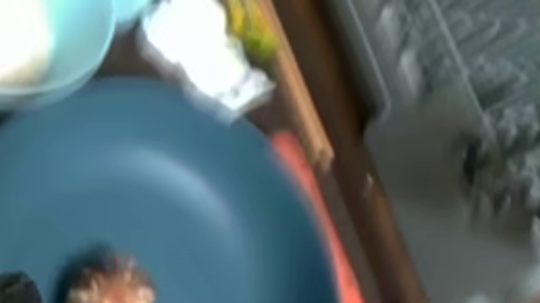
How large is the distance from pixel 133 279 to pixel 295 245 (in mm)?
93

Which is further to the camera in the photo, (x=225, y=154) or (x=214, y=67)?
(x=214, y=67)

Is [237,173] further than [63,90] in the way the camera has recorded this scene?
Yes

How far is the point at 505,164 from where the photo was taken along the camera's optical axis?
45.3cm

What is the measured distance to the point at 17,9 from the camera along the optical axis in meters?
0.371

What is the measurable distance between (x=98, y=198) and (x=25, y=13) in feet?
0.349

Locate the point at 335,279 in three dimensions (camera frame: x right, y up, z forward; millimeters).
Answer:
(37, -70, 380)

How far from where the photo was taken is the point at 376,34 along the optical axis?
51.1 cm

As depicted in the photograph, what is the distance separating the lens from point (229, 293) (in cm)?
38.9

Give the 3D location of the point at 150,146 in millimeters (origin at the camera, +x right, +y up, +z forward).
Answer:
(-62, 4, 375)

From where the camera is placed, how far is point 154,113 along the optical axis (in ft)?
1.194

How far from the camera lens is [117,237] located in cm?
36.2

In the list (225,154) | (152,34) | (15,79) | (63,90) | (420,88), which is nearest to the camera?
(63,90)

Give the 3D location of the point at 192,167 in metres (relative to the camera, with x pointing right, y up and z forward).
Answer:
(-0.042, -0.008, 0.387)

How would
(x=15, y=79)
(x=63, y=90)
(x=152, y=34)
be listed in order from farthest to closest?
(x=152, y=34) > (x=15, y=79) > (x=63, y=90)

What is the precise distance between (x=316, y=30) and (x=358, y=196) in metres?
0.144

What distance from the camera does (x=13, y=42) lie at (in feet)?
1.194

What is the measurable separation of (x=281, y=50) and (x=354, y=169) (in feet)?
0.340

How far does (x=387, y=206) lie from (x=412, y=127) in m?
0.064

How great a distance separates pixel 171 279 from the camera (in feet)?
1.221

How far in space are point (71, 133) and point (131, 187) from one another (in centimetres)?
4.8

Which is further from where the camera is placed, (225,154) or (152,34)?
(152,34)

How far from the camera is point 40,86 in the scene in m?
0.359
